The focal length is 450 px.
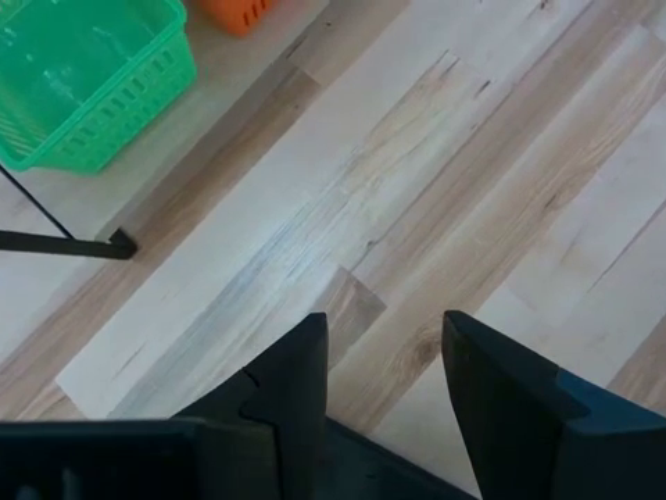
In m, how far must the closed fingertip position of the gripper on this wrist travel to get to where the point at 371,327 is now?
0.18

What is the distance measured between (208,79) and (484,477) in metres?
0.27

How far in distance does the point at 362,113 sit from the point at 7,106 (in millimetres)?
216

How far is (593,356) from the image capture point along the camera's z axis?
0.27m

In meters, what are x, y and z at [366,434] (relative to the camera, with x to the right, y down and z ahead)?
(0.021, 0.115, 0.278)

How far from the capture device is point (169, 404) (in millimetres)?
291

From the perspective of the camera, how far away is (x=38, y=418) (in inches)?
11.69

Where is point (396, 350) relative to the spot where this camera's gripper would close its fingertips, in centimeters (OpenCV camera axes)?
(2.8, 4.4, 17.5)

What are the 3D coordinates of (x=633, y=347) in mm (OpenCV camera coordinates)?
(186, 61, 271)

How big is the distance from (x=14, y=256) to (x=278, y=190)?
0.19m

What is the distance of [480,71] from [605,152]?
0.327ft

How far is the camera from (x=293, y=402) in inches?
2.66

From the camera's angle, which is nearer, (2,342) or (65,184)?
(65,184)

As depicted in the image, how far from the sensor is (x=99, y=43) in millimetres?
295

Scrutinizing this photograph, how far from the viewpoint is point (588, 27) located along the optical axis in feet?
1.01

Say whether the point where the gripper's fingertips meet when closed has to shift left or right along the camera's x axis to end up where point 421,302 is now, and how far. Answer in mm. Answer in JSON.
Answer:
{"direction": "right", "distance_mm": 44}

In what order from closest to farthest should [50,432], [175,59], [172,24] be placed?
1. [50,432]
2. [172,24]
3. [175,59]

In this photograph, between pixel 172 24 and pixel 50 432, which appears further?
pixel 172 24

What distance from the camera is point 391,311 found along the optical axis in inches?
11.36

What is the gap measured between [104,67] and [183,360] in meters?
0.20

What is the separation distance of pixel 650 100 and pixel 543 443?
0.33 metres

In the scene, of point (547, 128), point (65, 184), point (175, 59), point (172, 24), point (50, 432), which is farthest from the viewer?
point (547, 128)

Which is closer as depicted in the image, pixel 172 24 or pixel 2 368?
pixel 172 24

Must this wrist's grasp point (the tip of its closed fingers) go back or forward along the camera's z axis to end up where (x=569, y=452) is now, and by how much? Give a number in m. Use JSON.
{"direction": "back", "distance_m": 0.053}

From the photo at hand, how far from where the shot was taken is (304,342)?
0.09 meters

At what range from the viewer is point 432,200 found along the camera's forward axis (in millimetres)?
298

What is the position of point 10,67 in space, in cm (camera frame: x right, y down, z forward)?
(-20.8, -11.8, 29.3)
